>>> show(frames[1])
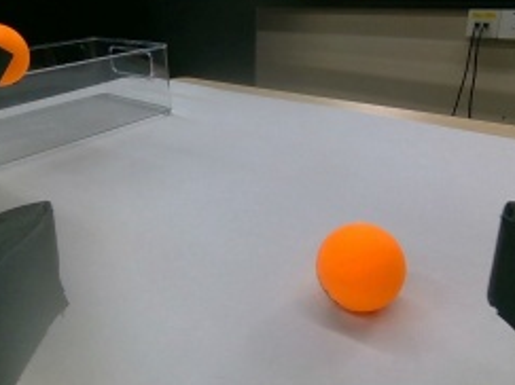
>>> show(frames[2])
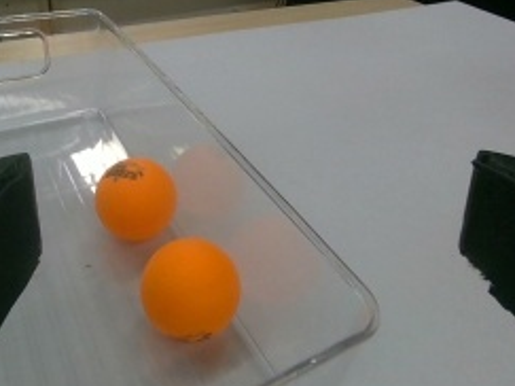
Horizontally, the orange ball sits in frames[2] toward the left.
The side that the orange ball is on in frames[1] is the right.
